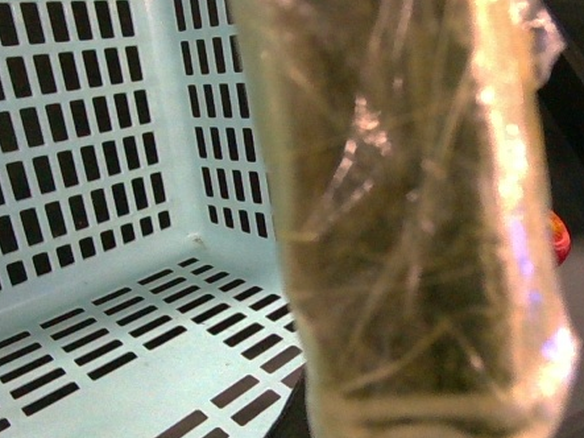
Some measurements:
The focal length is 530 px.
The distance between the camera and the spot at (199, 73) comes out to 12.9 in.
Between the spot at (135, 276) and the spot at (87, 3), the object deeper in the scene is the spot at (135, 276).
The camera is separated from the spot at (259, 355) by 10.9 in.
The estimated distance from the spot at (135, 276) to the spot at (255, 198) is 3.8 in.
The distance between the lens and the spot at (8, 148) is 11.7 in.
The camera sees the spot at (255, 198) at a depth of 13.1 in.
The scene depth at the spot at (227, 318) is 11.9 in.
